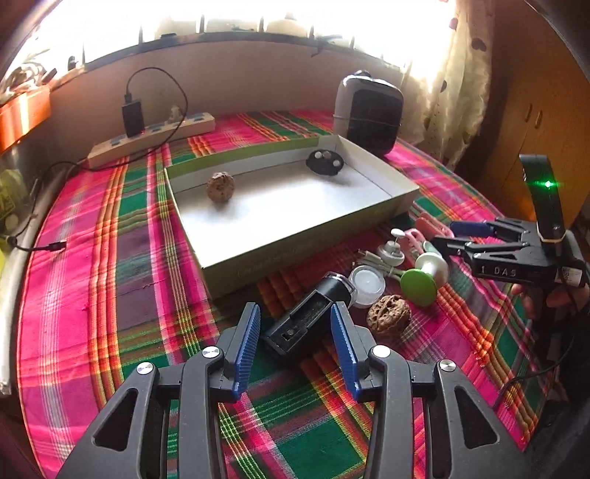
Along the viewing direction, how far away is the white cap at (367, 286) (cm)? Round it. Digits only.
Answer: 15
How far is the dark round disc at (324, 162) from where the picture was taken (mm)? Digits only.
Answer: 266
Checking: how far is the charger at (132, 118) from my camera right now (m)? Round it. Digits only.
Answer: 0.28
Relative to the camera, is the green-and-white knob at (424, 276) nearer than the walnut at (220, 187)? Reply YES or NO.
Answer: YES.
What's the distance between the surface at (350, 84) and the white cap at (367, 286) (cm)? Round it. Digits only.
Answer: 29
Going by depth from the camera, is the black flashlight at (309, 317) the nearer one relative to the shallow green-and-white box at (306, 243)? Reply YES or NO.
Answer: YES.
